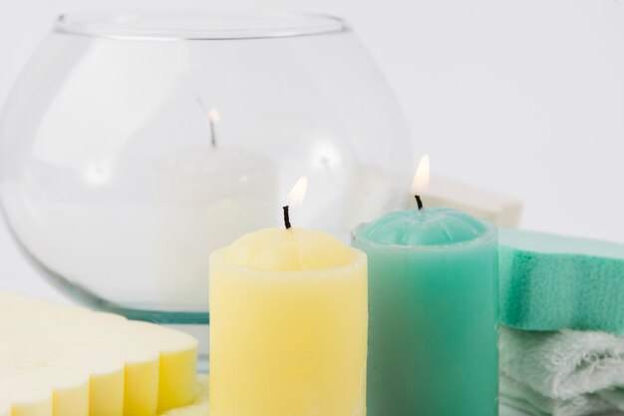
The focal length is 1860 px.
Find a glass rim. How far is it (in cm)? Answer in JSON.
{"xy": [197, 24], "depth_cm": 89.7}
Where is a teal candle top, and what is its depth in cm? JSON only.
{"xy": [424, 227], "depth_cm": 71.1}
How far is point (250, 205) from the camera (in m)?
0.787
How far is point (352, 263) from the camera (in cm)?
68.2
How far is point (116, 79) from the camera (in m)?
0.802
